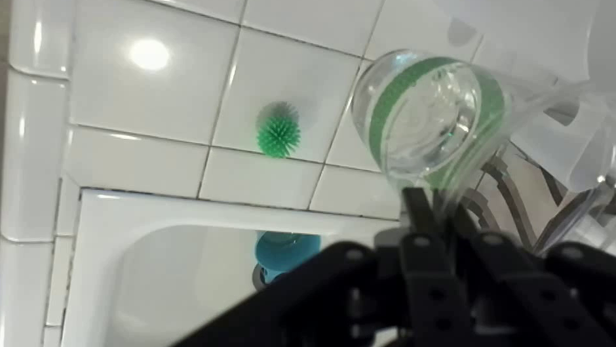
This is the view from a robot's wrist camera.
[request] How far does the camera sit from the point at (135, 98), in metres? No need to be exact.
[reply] Approximately 0.40 metres.
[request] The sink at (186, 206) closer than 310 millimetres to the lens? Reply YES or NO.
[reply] NO.
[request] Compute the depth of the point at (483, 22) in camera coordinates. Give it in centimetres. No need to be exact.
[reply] Approximately 34 centimetres.
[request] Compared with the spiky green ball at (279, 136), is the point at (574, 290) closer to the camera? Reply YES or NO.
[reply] YES.
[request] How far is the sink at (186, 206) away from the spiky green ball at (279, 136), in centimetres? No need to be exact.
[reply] Approximately 12 centimetres.
